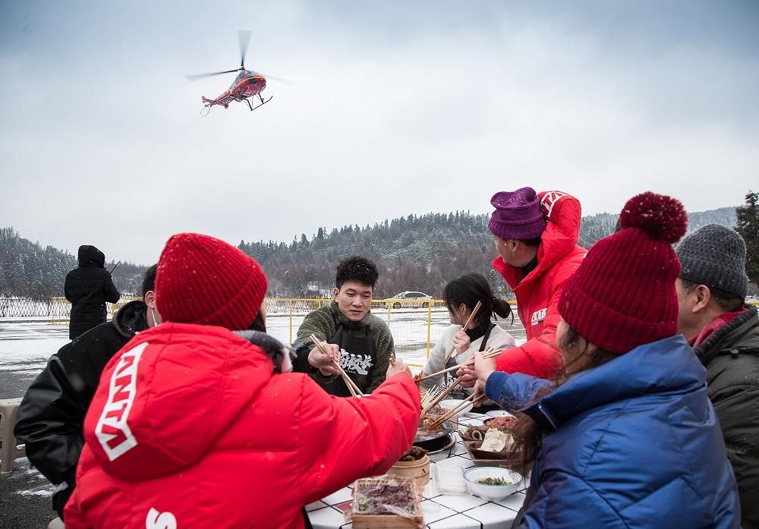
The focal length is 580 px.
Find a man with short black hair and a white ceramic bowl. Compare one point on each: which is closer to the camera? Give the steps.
Man with short black hair: pixel (75, 392), depth ≈ 163.9 cm
White ceramic bowl: pixel (492, 489), depth ≈ 145.2 cm
Comparison: 145.2 < 163.9
Closer to the camera: white ceramic bowl
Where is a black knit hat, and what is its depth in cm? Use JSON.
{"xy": [715, 259], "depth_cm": 156.6}
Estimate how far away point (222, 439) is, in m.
1.029
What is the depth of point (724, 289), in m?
1.567
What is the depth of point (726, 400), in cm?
138.2
